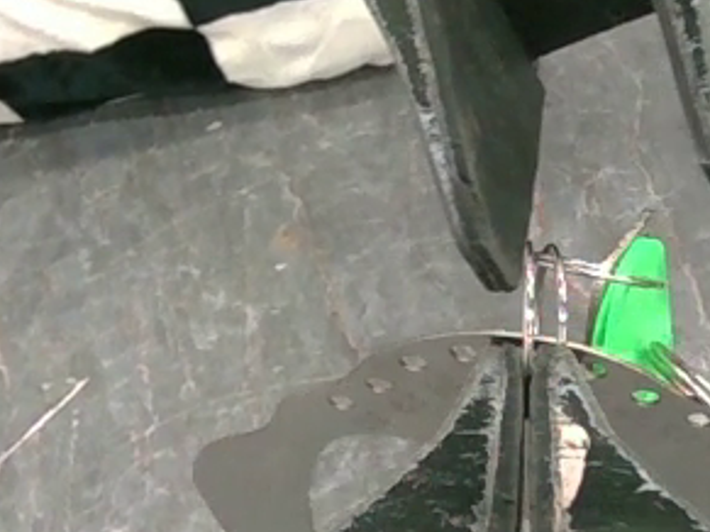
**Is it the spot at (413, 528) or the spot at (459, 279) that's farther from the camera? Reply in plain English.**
The spot at (459, 279), by depth.

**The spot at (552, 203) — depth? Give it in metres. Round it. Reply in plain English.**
Its depth is about 0.61 m.

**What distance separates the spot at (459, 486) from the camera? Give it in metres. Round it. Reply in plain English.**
Looks like 0.10 m.

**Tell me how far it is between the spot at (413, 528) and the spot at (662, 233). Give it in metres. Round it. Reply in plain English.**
Roughly 0.52 m.

